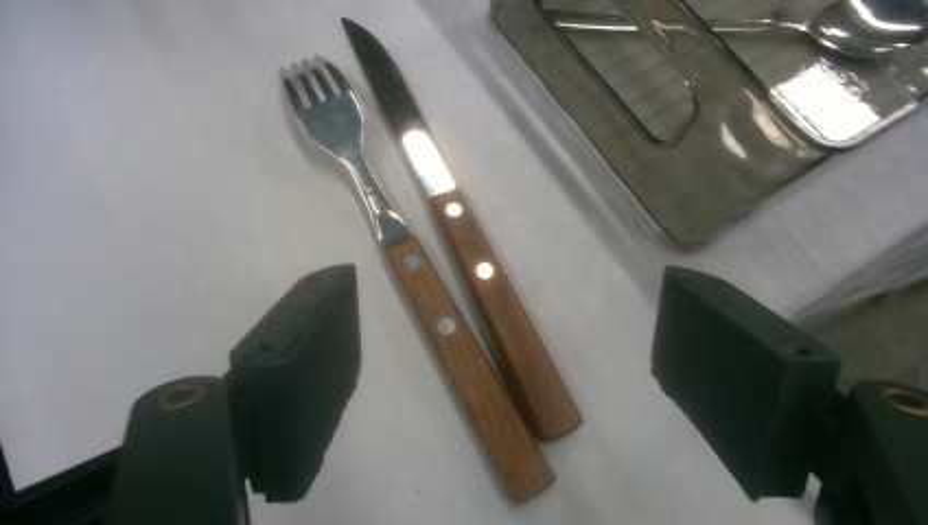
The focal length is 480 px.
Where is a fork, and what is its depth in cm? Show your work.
Pixel: (322, 101)
Endpoints: (302, 61), (530, 495)
Apparent span = sqrt((530 - 302)**2 + (495 - 61)**2) = 490 px
Actual span ~ 19.3 cm
Distance = focal length * actual span / apparent span = 480 * 19.3 / 490 = 18.9 cm
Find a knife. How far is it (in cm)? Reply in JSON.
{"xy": [543, 397], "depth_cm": 15.9}
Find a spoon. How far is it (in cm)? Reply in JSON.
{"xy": [865, 27], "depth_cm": 21.7}
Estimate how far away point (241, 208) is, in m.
0.19
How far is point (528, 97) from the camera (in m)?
0.21
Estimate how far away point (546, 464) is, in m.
0.15
